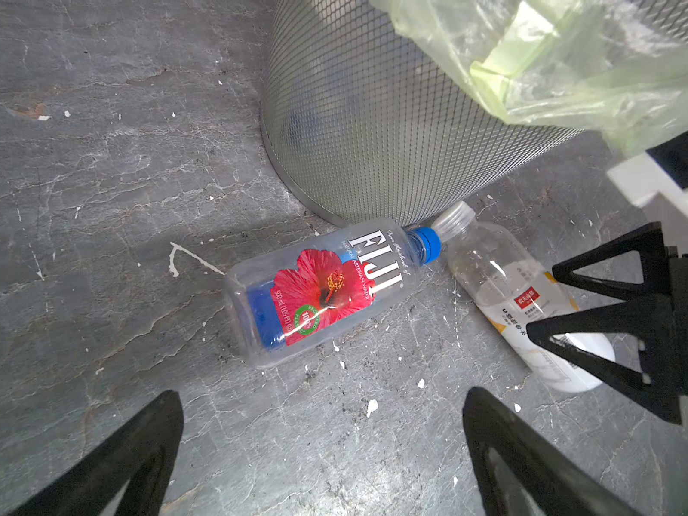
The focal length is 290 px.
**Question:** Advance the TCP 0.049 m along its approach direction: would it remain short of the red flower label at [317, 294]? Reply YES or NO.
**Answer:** YES

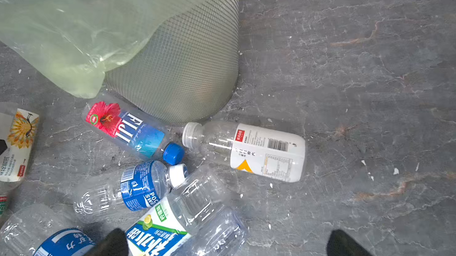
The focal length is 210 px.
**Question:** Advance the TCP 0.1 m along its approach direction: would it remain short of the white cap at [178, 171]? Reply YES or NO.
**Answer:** YES

